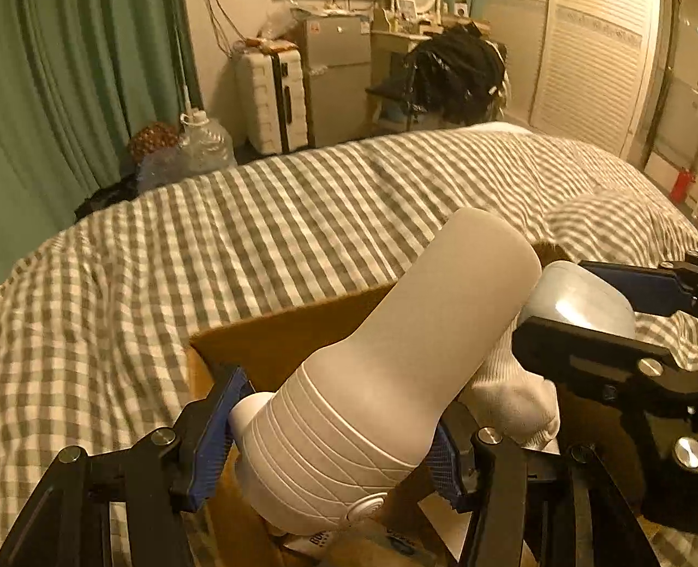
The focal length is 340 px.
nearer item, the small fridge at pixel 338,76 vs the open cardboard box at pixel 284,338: The open cardboard box
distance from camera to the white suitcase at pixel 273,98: 149.3 cm
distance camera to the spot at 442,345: 7.6 cm
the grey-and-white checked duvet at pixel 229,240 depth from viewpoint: 30.3 cm
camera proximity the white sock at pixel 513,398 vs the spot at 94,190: The white sock at pixel 513,398
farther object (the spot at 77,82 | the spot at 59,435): The spot at 77,82
